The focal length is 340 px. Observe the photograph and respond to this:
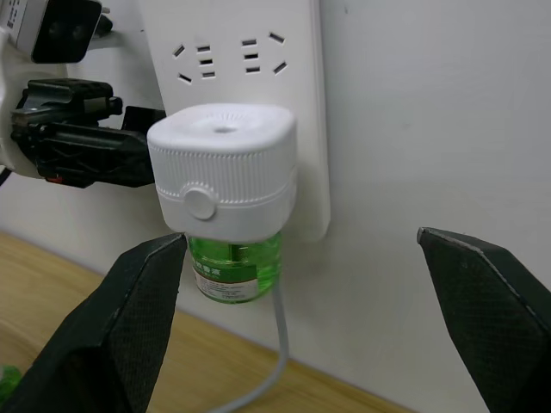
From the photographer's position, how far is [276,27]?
14.9 centimetres

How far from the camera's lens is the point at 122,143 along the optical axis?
6.16 inches

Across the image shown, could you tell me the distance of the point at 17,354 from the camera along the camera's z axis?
353mm

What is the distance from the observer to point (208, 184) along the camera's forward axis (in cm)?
12.2

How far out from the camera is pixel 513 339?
0.06 metres

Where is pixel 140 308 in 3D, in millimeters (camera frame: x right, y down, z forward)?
(-28, 21, 69)

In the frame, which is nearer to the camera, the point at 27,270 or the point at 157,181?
the point at 157,181

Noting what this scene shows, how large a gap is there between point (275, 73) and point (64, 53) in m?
0.12

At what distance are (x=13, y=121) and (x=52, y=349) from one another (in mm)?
159

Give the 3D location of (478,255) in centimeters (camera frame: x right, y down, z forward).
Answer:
(4.6, 1.1, 7.5)

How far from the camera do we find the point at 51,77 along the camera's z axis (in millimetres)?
183

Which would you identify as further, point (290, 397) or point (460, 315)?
point (290, 397)

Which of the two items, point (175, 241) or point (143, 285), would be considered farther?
point (175, 241)

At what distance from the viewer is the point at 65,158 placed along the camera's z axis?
166mm

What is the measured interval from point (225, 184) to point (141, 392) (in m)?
0.07

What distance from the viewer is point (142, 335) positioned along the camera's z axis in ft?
0.23

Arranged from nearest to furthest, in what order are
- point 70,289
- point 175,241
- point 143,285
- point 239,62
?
point 143,285 → point 175,241 → point 239,62 → point 70,289

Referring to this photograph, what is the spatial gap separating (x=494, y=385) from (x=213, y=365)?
0.978 feet

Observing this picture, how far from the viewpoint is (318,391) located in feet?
0.98

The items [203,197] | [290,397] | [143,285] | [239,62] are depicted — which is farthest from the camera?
[290,397]

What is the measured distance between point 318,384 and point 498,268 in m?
0.28

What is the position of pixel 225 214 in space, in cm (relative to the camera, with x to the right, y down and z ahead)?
(-1.9, 0.3, 12.5)

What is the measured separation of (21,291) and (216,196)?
1.459 feet
